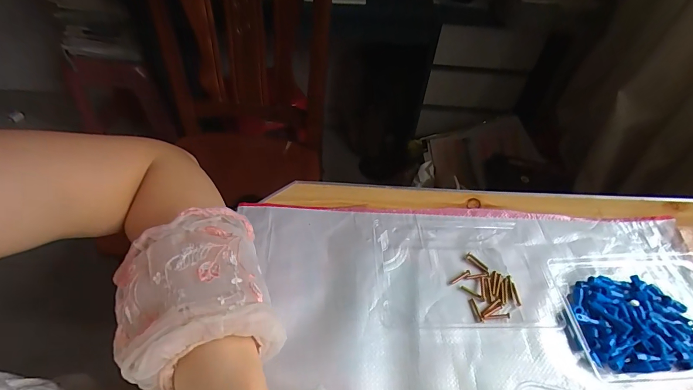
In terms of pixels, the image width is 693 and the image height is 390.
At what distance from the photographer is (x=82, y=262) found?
0.49m

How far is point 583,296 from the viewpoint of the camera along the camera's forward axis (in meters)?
0.37

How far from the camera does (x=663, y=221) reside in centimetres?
44.4

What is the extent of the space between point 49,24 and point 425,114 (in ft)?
3.91

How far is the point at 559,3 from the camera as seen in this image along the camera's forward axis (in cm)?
93.8

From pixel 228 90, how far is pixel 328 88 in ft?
1.52

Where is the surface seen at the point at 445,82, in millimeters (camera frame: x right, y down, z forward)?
(322, -365, 1179)

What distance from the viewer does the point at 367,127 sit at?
147.6cm

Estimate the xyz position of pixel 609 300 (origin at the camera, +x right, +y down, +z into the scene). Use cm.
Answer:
(26.9, 10.8, 36.7)

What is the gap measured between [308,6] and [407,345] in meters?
0.89

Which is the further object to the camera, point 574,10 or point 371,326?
point 574,10

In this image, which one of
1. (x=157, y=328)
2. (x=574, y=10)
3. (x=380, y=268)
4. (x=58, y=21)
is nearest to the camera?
(x=157, y=328)

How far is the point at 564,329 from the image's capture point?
1.168 feet

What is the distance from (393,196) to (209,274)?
27.2 cm

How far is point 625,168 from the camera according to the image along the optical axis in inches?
30.53

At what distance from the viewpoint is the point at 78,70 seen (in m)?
1.24

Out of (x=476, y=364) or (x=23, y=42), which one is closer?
(x=476, y=364)

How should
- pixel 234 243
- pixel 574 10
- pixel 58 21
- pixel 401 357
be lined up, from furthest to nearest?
pixel 58 21 > pixel 574 10 > pixel 401 357 > pixel 234 243

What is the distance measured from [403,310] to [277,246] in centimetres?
14.8

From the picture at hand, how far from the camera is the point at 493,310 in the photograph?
1.193ft

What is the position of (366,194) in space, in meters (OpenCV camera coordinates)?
(0.026, 0.000, 0.458)

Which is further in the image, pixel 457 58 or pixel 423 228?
pixel 457 58

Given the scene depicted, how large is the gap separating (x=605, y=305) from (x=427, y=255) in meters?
0.18
